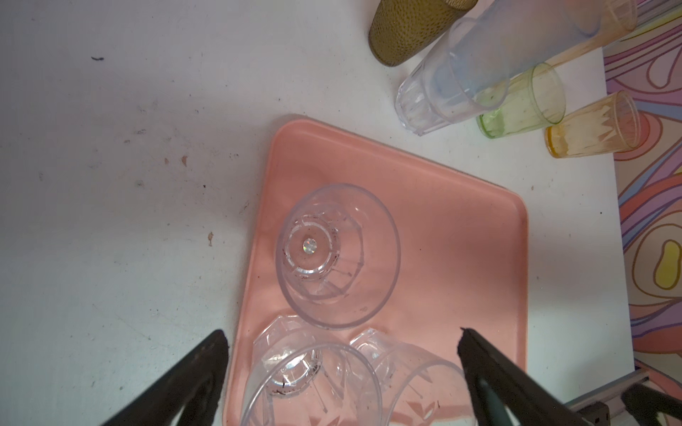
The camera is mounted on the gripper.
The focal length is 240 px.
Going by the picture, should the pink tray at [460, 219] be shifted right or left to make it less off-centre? left
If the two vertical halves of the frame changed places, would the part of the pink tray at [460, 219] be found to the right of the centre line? no
